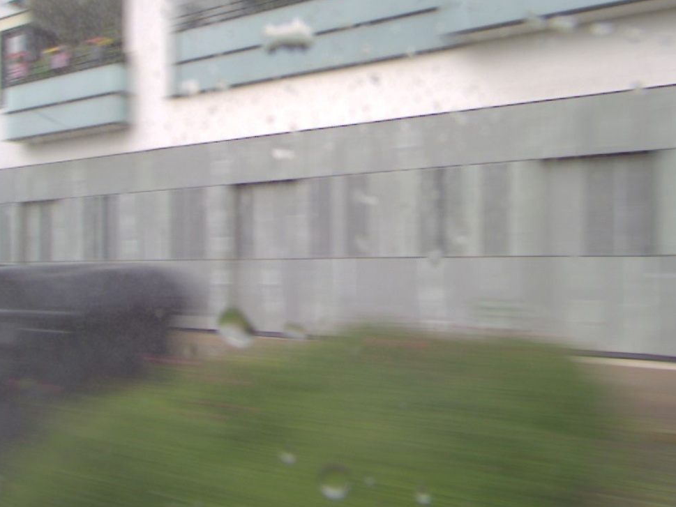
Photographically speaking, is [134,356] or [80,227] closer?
[134,356]

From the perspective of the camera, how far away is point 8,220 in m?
14.8

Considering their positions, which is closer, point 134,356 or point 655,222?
point 134,356

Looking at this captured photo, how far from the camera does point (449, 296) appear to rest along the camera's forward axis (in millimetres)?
9902

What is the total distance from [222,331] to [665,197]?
7.15 meters

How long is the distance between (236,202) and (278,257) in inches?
49.9

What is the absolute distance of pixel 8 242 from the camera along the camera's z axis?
583 inches

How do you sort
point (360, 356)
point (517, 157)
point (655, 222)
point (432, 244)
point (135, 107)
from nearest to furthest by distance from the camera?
point (360, 356), point (655, 222), point (517, 157), point (432, 244), point (135, 107)

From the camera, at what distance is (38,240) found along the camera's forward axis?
47.7 ft

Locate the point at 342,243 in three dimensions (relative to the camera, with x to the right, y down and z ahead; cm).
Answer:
(5, -15, 1075)

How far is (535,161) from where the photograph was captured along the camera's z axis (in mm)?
9383

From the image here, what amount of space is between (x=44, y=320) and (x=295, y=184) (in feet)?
25.6

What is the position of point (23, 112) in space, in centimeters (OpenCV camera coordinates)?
(-647, -278, 1377)

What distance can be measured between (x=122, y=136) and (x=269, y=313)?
463 cm

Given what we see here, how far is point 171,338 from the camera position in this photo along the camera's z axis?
4524 millimetres

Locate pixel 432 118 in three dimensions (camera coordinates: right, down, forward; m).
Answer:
(1.35, -1.88, 10.03)

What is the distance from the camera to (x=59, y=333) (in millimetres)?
3636

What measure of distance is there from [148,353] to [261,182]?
7416 mm

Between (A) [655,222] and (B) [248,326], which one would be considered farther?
(B) [248,326]

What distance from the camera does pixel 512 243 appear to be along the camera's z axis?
9.48 m

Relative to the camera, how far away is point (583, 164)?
30.2 feet

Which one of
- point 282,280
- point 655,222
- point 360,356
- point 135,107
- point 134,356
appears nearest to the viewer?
point 134,356

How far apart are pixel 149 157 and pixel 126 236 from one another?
1545 mm
